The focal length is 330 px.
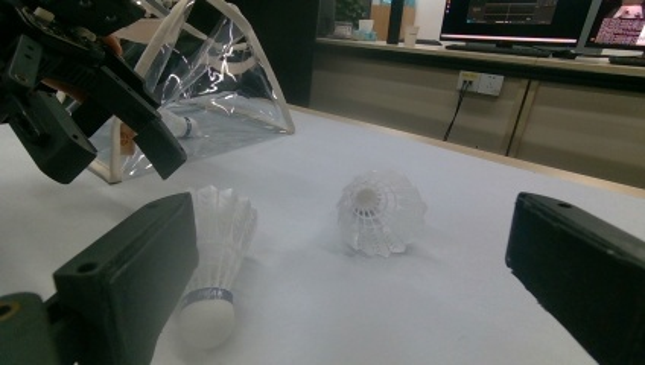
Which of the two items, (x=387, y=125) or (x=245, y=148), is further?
(x=387, y=125)

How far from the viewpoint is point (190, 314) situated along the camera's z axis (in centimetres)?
15.7

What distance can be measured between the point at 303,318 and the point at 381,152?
0.944ft

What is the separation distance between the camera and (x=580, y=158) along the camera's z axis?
112.2 centimetres

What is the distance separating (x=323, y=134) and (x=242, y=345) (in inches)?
14.06

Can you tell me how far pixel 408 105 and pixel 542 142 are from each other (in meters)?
0.519

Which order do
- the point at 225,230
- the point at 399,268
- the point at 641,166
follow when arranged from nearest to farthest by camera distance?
the point at 225,230, the point at 399,268, the point at 641,166

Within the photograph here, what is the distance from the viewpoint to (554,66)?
106.8 centimetres

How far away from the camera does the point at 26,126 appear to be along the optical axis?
14.8 centimetres

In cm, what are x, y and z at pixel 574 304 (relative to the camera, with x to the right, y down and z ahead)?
(5.3, 2.6, 7.0)

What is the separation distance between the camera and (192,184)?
32.4cm

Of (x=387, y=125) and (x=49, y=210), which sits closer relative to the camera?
(x=49, y=210)

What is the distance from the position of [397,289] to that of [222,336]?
0.108 meters

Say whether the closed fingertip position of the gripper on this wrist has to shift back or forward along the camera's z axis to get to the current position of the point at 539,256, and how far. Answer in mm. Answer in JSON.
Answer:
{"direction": "back", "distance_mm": 35}

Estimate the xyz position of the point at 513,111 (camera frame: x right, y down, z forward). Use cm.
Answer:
(69.9, -25.6, 120.0)

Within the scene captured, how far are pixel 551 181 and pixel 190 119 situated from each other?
0.427m

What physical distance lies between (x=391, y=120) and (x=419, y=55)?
0.294 m

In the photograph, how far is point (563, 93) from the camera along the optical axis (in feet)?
3.606

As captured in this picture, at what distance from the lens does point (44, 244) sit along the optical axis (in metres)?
0.229

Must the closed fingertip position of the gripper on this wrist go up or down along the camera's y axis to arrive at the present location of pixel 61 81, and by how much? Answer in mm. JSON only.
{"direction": "up", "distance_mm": 72}

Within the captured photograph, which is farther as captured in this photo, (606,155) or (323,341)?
(606,155)

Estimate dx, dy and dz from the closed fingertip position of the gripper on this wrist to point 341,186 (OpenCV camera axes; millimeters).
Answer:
(11, -2, 227)

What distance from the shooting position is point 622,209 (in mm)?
328

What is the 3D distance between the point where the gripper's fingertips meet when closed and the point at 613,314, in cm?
7.1

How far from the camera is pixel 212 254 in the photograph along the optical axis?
180 millimetres

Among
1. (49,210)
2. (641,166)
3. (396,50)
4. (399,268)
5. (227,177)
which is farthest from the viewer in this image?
(396,50)

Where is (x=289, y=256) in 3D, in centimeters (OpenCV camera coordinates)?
(-2.3, 5.2, 23.3)
